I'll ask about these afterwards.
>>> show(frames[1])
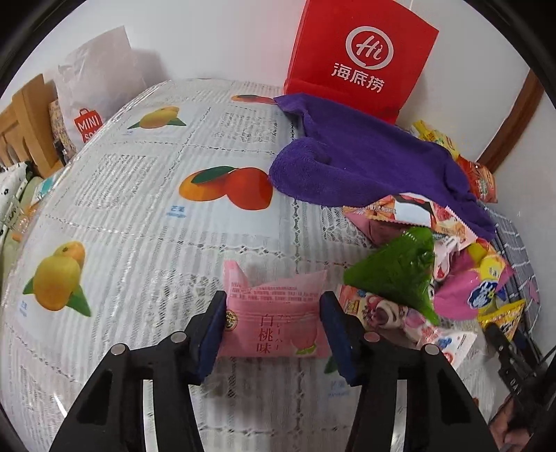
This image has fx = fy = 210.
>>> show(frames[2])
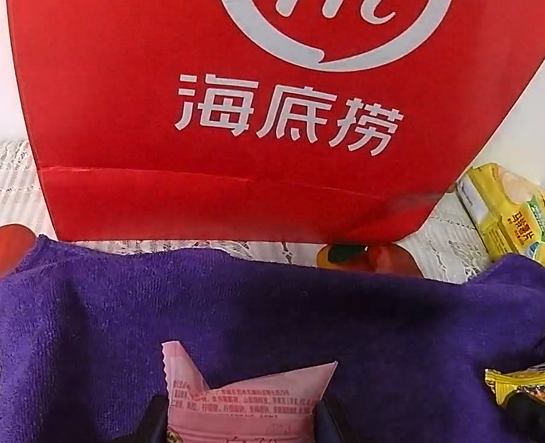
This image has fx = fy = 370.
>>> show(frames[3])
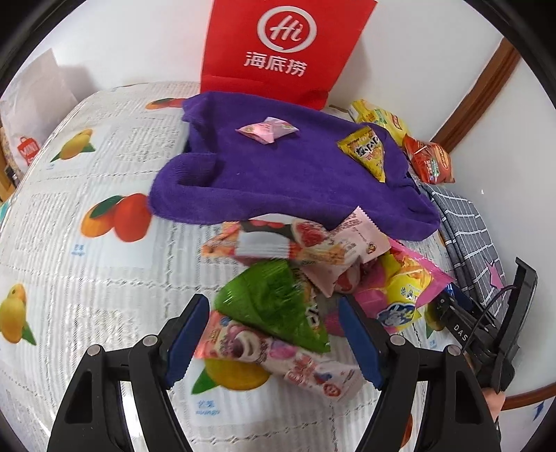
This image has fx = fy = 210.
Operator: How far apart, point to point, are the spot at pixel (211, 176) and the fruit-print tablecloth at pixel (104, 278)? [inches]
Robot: 5.4 inches
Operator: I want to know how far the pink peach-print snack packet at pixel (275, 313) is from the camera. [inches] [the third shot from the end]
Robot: 4.2 inches
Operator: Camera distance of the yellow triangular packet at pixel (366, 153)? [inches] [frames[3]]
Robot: 10.8 inches
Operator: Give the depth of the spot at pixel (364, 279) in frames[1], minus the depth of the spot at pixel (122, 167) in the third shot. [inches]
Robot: -1.9 inches
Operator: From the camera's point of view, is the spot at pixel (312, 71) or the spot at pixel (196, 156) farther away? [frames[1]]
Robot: The spot at pixel (312, 71)
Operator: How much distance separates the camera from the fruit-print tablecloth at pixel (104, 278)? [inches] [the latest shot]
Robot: 5.2 inches
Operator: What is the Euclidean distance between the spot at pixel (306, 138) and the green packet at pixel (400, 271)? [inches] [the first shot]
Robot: 5.6 inches
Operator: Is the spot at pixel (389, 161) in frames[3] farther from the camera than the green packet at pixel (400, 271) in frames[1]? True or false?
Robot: True
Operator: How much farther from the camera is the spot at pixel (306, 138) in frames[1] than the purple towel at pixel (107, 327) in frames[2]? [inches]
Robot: 2.0 inches
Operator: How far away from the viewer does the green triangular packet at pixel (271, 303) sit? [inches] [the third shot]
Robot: 4.8 inches
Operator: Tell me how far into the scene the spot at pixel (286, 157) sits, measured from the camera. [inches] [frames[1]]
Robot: 6.8 inches
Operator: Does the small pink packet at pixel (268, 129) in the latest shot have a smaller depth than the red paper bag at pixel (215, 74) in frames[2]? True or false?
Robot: False
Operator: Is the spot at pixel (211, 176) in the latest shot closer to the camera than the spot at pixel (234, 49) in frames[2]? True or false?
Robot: False
